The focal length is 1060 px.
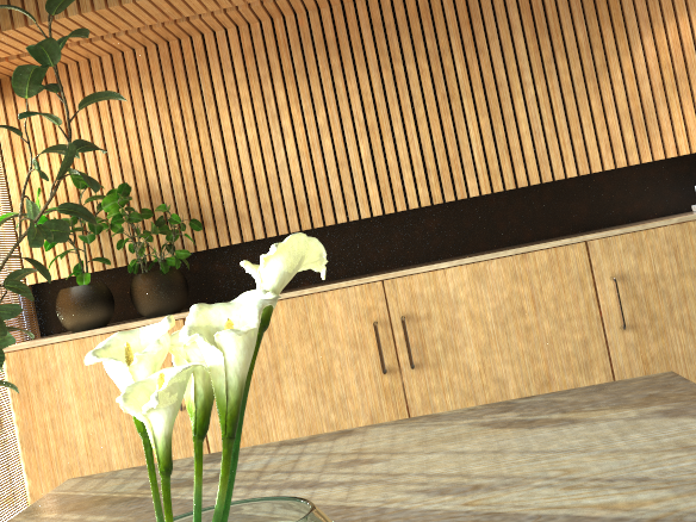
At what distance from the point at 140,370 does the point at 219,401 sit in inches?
4.7

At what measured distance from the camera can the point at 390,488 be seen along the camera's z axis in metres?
2.28

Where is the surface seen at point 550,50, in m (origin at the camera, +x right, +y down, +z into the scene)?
(1.31, -1.37, 6.87)

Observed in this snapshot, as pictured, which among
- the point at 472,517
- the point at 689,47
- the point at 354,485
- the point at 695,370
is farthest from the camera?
the point at 689,47

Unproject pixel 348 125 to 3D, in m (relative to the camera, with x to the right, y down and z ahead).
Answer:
(0.00, -0.89, 6.96)

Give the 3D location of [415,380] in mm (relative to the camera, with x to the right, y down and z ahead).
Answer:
(400, 714, 6362)

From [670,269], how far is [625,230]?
0.35 meters

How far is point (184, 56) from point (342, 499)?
5.24 metres

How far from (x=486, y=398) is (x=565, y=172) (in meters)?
1.63

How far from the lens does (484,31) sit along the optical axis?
7089 mm

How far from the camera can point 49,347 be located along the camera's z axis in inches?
256

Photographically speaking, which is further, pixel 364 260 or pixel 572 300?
pixel 364 260

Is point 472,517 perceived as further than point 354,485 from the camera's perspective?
No

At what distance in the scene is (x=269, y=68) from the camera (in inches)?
283

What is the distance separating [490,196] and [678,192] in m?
1.22

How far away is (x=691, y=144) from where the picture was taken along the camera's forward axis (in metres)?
6.82

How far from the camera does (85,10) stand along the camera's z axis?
591cm

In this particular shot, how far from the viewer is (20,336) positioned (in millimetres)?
6893

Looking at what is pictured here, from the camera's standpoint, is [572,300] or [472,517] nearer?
[472,517]

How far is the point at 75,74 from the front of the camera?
7076 millimetres

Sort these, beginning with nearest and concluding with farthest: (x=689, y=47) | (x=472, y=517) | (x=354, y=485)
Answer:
(x=472, y=517)
(x=354, y=485)
(x=689, y=47)

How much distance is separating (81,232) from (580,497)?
5.66 metres

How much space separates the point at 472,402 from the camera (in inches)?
250
